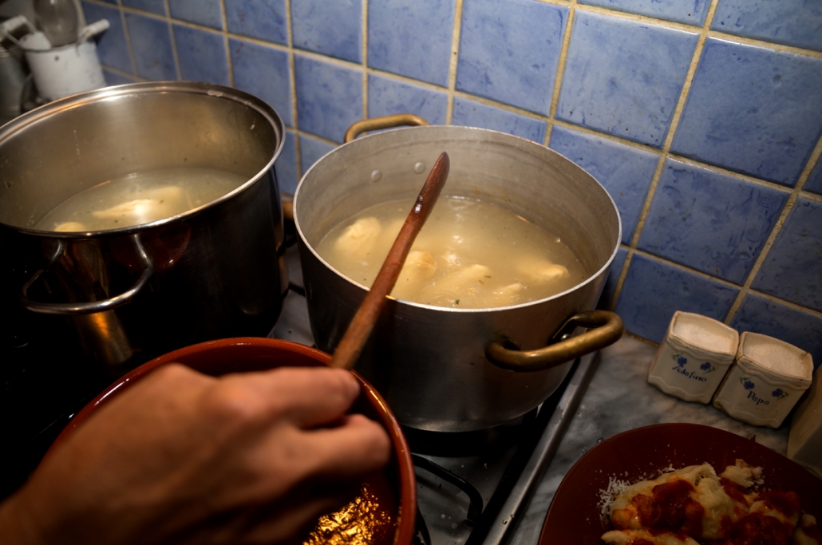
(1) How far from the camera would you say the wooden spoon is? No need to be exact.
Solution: ~46 cm.
